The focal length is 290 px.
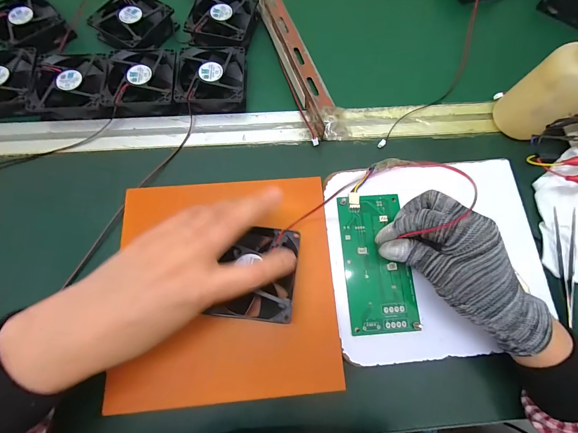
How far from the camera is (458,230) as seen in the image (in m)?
0.224

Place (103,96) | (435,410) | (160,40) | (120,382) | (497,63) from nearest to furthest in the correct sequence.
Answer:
(120,382), (435,410), (103,96), (160,40), (497,63)

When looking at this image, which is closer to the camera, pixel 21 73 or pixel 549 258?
pixel 549 258

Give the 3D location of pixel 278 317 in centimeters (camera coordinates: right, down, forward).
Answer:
(-0.8, 8.3, 24.4)

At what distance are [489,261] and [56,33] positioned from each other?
55.9cm

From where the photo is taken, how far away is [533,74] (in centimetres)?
30.4

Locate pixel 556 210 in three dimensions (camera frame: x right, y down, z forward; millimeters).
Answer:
(289, -7, 307)

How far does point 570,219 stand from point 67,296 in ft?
1.485

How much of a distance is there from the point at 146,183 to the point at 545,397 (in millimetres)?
424

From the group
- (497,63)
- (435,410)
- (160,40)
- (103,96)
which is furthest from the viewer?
(497,63)

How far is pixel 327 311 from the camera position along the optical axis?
27.5 cm

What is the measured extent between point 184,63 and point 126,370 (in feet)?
1.092

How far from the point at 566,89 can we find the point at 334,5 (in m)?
0.373

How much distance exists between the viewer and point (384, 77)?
1.793ft

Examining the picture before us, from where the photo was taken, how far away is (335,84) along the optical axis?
0.554 metres

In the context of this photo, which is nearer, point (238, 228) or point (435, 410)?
point (238, 228)

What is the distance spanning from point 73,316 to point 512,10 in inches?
25.57

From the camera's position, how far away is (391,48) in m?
0.524

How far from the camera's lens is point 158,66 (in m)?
0.358

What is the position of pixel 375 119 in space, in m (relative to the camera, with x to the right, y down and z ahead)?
(0.107, -0.120, 0.357)

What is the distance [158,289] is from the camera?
20.0cm

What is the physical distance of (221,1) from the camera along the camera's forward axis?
0.388m

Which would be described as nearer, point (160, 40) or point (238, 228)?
point (238, 228)
